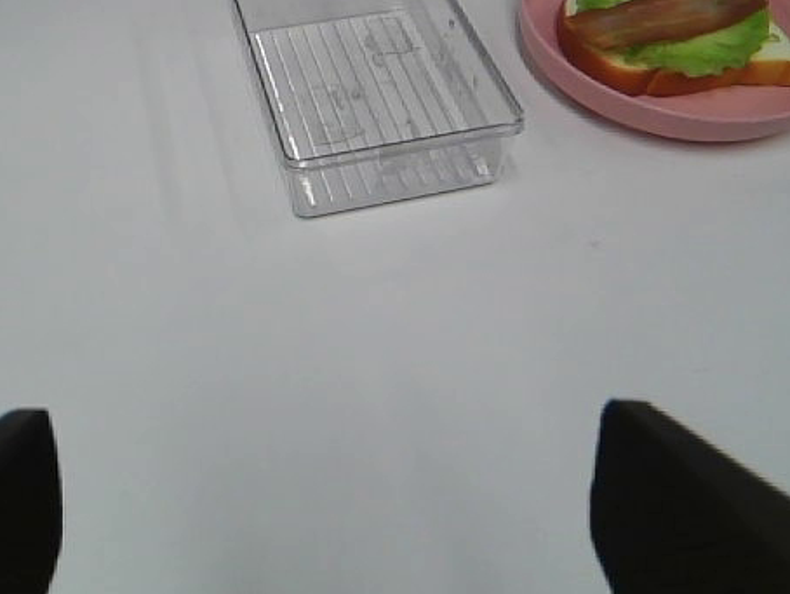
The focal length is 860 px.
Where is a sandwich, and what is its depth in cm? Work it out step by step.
Position in the image: (662, 28)
Edge pixels: (557, 27), (778, 27)
Size in pixels = 778 − 557 = 221 px
Physical size ≈ 13.9 cm
Depth = focal length × physical size / size in pixels = 860 × 13.9 / 221 = 54.1 cm
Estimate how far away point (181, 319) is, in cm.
43.1
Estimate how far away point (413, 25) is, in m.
0.588
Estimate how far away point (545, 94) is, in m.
0.545
